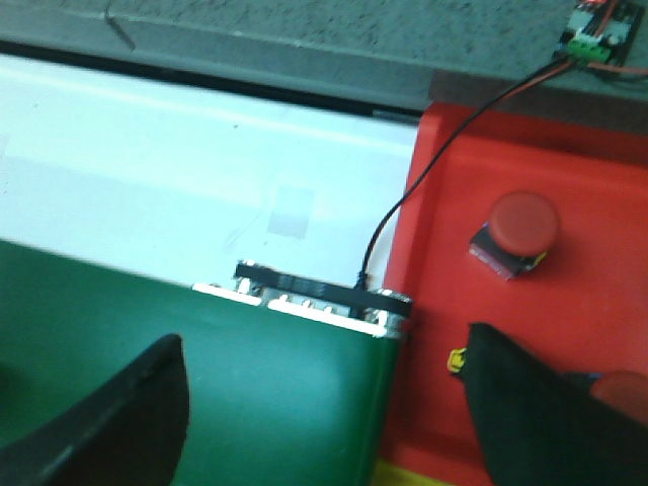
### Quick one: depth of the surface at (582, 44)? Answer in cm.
Roughly 26.3 cm

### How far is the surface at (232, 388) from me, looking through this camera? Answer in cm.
Roughly 28.2 cm

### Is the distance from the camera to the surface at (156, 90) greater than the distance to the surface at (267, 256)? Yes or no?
Yes

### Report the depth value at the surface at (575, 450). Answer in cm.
Roughly 6.9 cm

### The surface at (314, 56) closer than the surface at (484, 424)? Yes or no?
No

